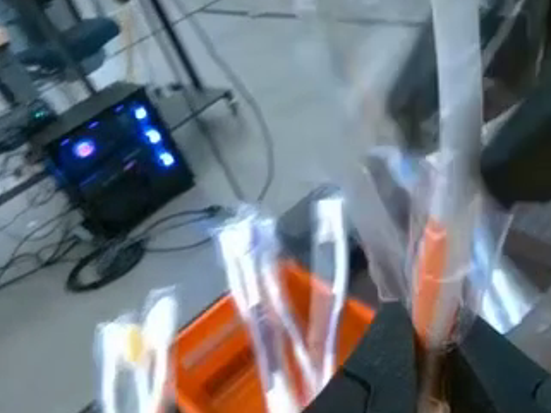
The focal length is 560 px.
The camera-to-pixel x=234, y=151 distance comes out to 2.71m.
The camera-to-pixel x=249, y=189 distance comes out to 2.36m.
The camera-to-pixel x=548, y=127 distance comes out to 0.06m.
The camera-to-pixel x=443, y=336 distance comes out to 0.09m.
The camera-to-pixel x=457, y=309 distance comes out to 0.09m.
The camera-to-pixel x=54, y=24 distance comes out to 2.96m.
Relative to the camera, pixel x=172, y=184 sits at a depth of 2.59m.
